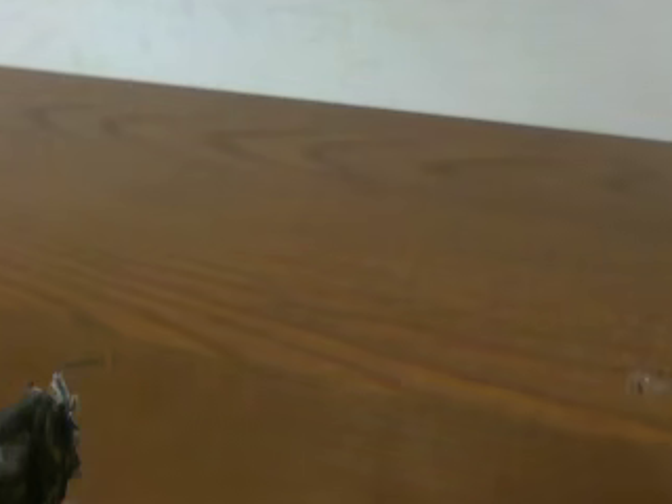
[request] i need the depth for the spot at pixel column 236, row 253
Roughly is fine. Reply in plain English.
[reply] I'd estimate 45 cm.
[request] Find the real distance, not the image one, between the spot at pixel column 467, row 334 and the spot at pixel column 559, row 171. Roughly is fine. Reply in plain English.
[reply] ~21 cm
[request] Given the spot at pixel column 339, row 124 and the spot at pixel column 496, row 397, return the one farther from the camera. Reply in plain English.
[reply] The spot at pixel column 339, row 124 is the farther one.
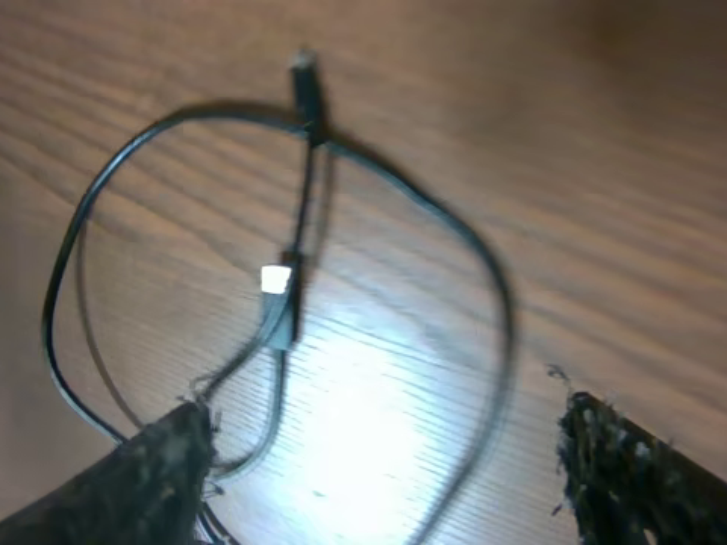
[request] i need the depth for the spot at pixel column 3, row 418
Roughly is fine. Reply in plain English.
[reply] I'd estimate 29 cm.
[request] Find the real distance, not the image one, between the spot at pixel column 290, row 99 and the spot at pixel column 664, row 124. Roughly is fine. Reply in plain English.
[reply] ~15 cm
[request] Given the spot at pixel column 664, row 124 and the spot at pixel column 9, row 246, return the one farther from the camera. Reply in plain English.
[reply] The spot at pixel column 9, row 246 is the farther one.
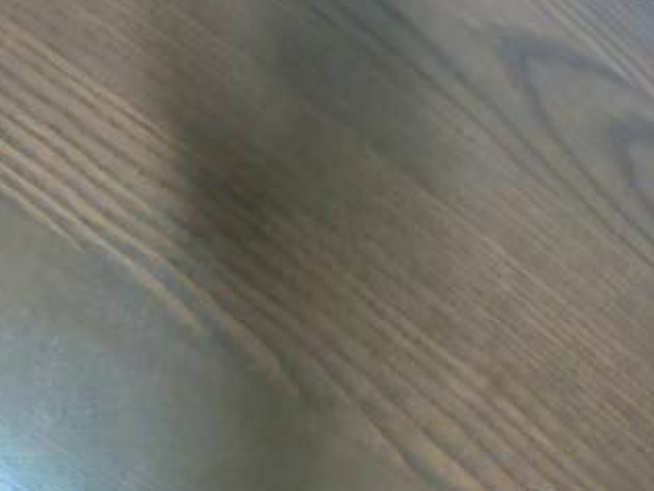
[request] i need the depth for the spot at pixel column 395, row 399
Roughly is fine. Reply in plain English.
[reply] I'd estimate 38 cm.
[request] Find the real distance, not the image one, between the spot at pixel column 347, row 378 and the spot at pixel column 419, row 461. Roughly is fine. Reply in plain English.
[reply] ~6 cm
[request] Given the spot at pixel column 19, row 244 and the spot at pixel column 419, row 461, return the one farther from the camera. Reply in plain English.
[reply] The spot at pixel column 419, row 461 is the farther one.
